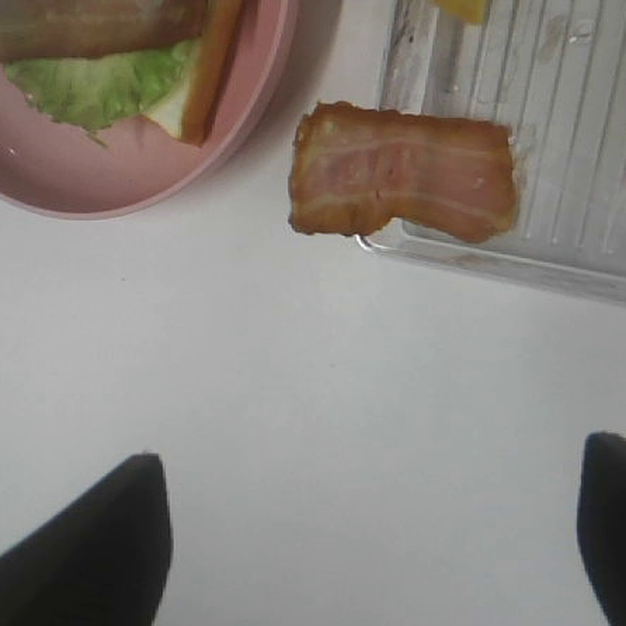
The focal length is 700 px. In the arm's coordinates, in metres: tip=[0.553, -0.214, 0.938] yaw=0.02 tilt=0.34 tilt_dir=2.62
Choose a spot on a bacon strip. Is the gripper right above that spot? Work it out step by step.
Bacon strip: at (368, 167)
Going straight down, the gripper lands at: (482, 304)
Offset right in the picture ≈ -0.034 m
Offset up in the picture ≈ 0.057 m
Picture right, in the arm's axes = (cos(yaw), sin(yaw)) = (cos(0.02), sin(0.02)) = (1.000, 0.020)
Picture up, in the arm's axes = (-sin(yaw), cos(yaw)) = (-0.020, 1.000)
Move = offset right × picture right + offset up × picture up = -0.034 × (1.000, 0.020) + 0.057 × (-0.020, 1.000) = (-0.035, 0.056) m
Goal = tip + move = (0.553, -0.214) + (-0.035, 0.056) = (0.518, -0.158) m
Distance to move = √((-0.035)² + 0.056²) = 0.066 m
Lined up (within 0.02 m)? 0.066 ≥ 0.02, so no
